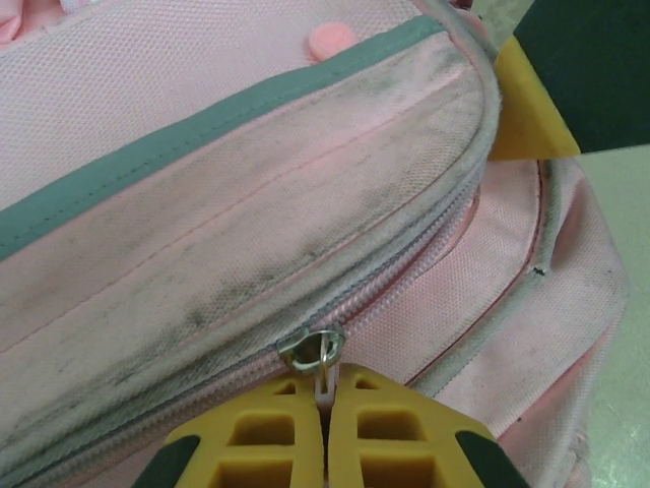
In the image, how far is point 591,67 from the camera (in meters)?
0.080

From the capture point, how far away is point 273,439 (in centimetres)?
7.4

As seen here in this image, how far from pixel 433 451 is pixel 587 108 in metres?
0.076

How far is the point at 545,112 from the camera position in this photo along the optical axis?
0.293 ft

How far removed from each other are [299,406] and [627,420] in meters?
0.192

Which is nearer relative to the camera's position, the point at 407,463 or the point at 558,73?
the point at 407,463

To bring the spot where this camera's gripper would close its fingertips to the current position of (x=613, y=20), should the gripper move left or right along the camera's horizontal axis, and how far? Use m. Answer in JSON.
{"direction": "right", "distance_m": 0.053}

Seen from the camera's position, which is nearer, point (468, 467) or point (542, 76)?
point (468, 467)

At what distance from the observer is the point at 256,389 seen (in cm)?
8.0

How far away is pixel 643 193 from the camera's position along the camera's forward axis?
0.751 ft

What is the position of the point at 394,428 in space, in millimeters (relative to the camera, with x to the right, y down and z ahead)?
(14, 34, 73)

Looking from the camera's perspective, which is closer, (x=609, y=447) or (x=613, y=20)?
(x=613, y=20)

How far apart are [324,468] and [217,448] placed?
17 millimetres

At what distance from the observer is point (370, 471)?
0.196 feet

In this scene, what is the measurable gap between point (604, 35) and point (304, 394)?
9.1 cm

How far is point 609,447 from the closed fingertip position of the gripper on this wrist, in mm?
168

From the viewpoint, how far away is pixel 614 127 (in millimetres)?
81

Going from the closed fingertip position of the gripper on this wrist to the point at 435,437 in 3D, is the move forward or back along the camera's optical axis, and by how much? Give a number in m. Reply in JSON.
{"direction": "back", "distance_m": 0.031}

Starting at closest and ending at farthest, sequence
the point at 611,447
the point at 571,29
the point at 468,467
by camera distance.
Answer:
the point at 468,467 → the point at 571,29 → the point at 611,447

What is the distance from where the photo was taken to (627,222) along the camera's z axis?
22.3 cm

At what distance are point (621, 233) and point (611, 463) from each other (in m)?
0.119

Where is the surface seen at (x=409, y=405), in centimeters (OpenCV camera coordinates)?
(1.6, 2.9, 7.2)

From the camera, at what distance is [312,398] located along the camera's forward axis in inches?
3.00

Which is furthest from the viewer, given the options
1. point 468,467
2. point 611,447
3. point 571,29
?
point 611,447

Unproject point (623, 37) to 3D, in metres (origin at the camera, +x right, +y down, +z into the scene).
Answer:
(0.057, -0.039, 0.075)

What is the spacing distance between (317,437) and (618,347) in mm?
202

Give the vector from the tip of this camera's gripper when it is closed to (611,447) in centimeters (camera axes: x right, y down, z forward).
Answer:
(13.1, 5.9, 8.8)
